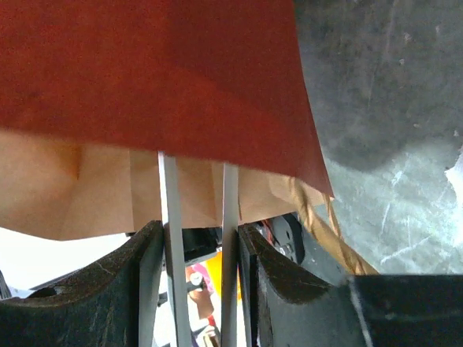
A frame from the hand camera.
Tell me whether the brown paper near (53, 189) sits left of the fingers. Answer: yes
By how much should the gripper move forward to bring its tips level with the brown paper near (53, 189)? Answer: Around 5.2 cm to go.
